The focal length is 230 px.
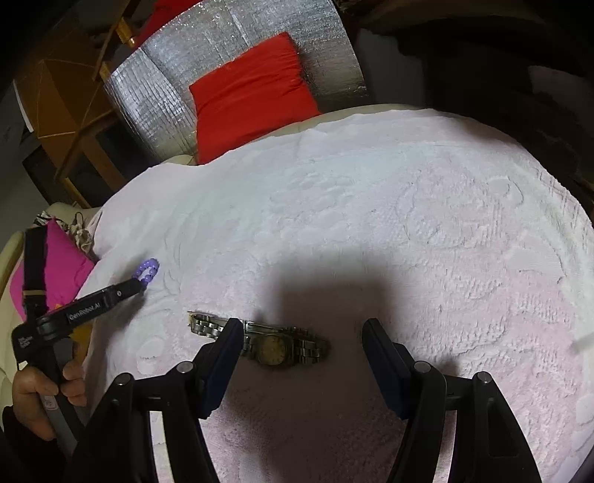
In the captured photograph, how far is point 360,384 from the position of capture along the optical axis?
4.01 inches

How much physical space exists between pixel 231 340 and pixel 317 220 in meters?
0.123

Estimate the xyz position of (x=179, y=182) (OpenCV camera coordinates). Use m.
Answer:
(-0.293, -0.191, 0.472)

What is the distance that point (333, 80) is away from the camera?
0.611 meters

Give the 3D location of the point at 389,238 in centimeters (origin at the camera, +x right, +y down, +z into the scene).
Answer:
(6.2, -1.6, 14.9)

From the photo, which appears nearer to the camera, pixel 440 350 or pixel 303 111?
pixel 440 350

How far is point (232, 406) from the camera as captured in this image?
115 mm

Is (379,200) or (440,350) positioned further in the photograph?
(379,200)

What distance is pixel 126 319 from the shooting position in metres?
0.204

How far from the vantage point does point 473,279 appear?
4.22 inches

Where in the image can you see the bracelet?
(148,271)

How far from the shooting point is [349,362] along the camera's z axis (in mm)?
111

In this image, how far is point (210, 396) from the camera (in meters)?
0.065

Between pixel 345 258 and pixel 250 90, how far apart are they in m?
0.664

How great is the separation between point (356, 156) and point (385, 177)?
0.058m

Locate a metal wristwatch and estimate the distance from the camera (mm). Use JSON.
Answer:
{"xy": [272, 344], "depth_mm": 132}

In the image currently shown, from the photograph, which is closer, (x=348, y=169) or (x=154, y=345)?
(x=154, y=345)

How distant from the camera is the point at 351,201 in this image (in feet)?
0.612

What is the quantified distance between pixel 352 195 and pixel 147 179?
605mm

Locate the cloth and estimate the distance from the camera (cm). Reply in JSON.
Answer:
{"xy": [371, 208], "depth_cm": 17.2}
